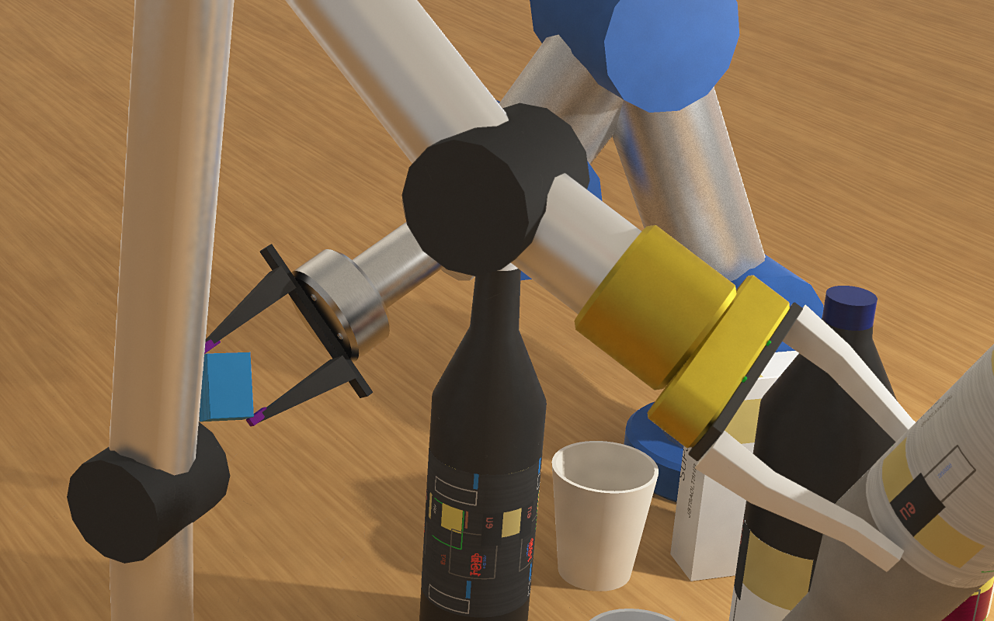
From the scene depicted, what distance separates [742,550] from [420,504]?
0.36 meters

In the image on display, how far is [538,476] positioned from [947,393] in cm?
40.8

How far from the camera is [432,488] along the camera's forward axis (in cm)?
114.1

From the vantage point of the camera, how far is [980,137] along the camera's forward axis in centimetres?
238.7

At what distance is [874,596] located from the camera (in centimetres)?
81.6

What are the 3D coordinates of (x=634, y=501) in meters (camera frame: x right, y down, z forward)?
(0.099, 0.138, 1.234)

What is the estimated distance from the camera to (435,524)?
114.6 centimetres

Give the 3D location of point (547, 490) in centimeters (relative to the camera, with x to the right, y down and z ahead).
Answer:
(4.2, 14.7, 140.2)

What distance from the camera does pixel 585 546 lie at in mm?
1251

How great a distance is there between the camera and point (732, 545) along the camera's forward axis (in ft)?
4.23

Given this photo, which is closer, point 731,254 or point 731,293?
point 731,293

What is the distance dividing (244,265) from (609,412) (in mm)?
467

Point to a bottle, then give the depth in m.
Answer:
(484, 466), 1.111 m

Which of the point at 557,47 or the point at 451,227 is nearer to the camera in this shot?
the point at 451,227

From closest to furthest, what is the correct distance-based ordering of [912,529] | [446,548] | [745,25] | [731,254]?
1. [912,529]
2. [446,548]
3. [731,254]
4. [745,25]

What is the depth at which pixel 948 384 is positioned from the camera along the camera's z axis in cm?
163.9

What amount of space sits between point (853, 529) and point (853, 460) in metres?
0.22

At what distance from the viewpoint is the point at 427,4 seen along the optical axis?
287.4 centimetres
